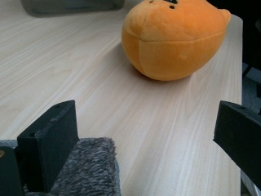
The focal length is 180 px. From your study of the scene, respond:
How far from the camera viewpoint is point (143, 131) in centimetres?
19.9

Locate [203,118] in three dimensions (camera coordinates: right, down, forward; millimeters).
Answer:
(93, 26, 226)

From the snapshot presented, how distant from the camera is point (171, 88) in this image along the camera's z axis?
0.828 feet

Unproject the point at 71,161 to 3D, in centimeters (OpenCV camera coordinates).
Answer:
(-5.3, 5.6, 15.7)

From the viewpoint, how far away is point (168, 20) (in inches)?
7.18

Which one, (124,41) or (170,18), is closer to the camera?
(170,18)

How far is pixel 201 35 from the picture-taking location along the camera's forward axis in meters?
0.190

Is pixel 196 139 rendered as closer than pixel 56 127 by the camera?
No

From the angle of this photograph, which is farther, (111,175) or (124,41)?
(124,41)

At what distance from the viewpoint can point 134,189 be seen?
0.158m

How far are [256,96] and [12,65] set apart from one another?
5.110 ft

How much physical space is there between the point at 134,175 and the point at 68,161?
6.2 cm

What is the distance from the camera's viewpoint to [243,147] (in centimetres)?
7.9

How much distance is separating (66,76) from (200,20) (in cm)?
17.4

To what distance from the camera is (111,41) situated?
30.3 cm

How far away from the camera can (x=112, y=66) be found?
10.28 inches

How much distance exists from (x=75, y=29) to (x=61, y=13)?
59 millimetres
